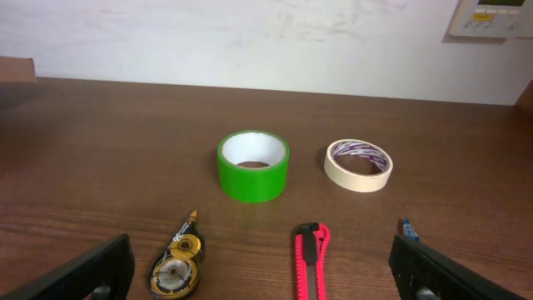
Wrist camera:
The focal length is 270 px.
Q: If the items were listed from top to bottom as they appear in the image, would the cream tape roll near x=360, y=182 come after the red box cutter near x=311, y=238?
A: no
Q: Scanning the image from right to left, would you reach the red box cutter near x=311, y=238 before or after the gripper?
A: before
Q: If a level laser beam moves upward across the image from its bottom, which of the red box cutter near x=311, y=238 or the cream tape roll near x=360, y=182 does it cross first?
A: the red box cutter
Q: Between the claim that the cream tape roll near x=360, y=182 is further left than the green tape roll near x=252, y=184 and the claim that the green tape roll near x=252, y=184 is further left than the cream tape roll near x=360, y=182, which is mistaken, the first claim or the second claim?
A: the first claim
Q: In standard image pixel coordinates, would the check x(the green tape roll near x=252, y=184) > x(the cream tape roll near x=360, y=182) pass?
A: no
